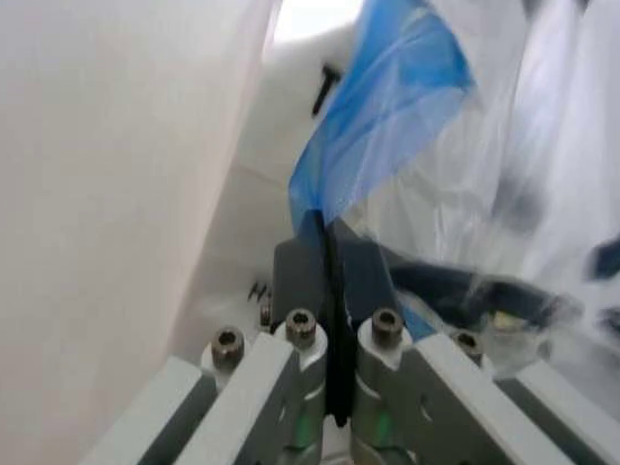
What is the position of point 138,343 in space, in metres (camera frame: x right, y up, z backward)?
(-0.163, -0.079, -0.332)

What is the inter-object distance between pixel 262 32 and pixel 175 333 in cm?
19.5

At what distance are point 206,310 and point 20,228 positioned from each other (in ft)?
0.501

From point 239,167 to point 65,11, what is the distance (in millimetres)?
139

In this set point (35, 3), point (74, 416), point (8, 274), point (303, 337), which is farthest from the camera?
point (74, 416)

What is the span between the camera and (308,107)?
0.871ft

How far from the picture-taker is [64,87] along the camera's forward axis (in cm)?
24.4

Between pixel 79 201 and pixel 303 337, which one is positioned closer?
pixel 303 337

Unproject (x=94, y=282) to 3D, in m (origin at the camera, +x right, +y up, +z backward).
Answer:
(-0.187, -0.032, -0.299)

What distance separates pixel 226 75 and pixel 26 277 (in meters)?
0.208

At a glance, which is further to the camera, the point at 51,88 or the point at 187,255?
the point at 187,255

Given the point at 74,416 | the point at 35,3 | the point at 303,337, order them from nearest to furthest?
1. the point at 303,337
2. the point at 35,3
3. the point at 74,416

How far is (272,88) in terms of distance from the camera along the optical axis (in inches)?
9.79

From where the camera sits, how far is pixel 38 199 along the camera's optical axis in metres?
0.264

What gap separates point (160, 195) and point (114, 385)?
0.527 ft

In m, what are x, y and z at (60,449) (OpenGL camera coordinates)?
(-0.255, -0.167, -0.350)

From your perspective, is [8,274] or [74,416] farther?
[74,416]

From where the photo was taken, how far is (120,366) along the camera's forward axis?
1.102 ft

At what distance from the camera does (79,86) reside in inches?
9.71

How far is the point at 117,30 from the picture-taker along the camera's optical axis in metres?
0.242

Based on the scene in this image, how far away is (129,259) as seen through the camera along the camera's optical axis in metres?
0.301

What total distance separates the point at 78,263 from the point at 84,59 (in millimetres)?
126

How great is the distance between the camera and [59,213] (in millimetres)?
272
